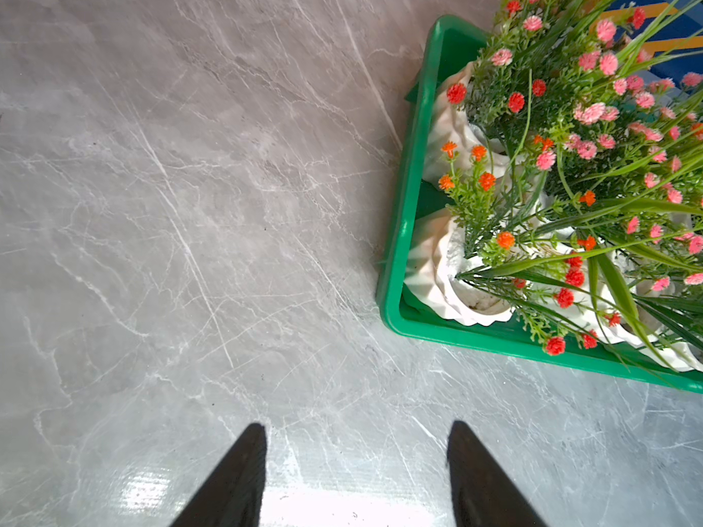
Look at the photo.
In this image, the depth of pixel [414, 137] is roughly 26.1 cm.
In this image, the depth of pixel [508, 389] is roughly 34.5 cm.
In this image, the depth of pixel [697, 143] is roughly 19.3 cm.
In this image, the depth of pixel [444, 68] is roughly 30.6 cm.
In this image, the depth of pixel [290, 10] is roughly 30.0 cm.
